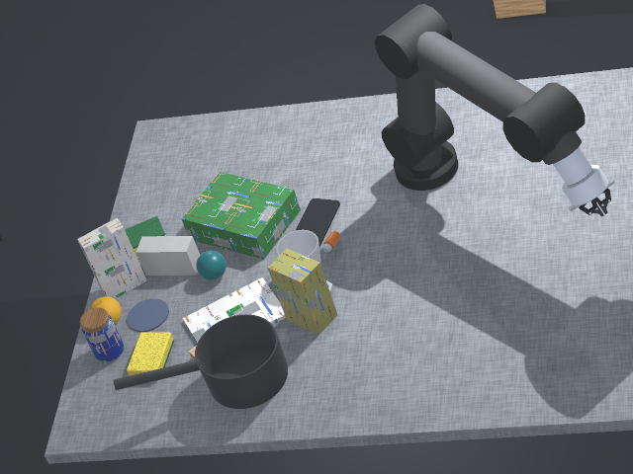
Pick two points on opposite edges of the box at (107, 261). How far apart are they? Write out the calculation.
Actual size ≈ 9.5 cm
Edges: (92, 269), (132, 250)
Size in the image = √((132 − 92)² + (269 − 250)²) = 44 px
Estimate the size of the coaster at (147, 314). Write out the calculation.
Actual size ≈ 9.0 cm
Edges: (128, 324), (166, 305)
Size in the image = √((166 − 128)² + (324 − 305)²) = 42 px
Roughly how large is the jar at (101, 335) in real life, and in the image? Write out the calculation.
Actual size ≈ 11.7 cm
Edges: (89, 309), (113, 359)
Size in the image = √((113 − 89)² + (359 − 309)²) = 55 px
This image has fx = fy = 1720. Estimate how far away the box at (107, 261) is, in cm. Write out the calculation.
Distance from the camera = focal length × actual size / size in the image = 1720 × 9.5 / 44 = 371.4 cm
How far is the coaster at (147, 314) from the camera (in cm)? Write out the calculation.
Distance from the camera = focal length × actual size / size in the image = 1720 × 9.0 / 42 = 368.6 cm
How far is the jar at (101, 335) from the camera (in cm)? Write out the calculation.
Distance from the camera = focal length × actual size / size in the image = 1720 × 11.7 / 55 = 365.9 cm
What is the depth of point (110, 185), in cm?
502.6
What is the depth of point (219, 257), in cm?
365.7
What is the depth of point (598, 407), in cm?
320.3
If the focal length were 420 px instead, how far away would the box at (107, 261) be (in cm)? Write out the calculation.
Distance from the camera = focal length × actual size / size in the image = 420 × 9.5 / 44 = 90.7 cm
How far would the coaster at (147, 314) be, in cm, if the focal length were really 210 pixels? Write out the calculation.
Distance from the camera = focal length × actual size / size in the image = 210 × 9.0 / 42 = 45.0 cm
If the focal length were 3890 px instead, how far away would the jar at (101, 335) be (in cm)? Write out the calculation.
Distance from the camera = focal length × actual size / size in the image = 3890 × 11.7 / 55 = 827.5 cm
